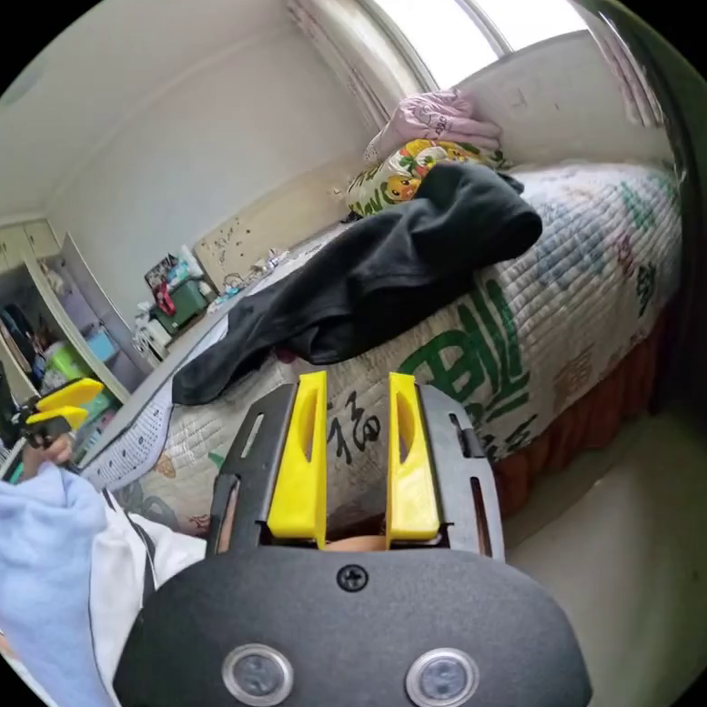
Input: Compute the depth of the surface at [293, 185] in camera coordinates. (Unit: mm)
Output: 1943
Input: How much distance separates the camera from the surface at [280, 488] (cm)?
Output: 6.5
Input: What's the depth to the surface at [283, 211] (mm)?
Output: 2073
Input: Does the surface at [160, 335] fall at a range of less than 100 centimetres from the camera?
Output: Nope.
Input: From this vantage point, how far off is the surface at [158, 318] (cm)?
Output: 205.2
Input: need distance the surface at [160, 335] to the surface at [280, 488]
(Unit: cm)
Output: 265.5
